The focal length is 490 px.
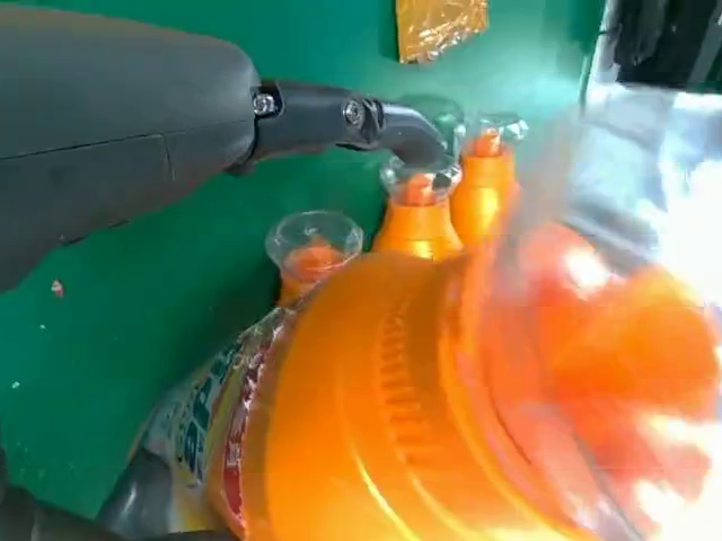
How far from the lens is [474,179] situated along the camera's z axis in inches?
17.37

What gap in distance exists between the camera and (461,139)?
44.1cm

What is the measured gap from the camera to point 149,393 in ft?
0.913

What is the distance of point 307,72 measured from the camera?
299 mm

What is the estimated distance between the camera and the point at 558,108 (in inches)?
26.03

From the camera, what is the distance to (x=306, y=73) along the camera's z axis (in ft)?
0.979

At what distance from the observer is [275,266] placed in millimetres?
335

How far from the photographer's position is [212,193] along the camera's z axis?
27.1cm
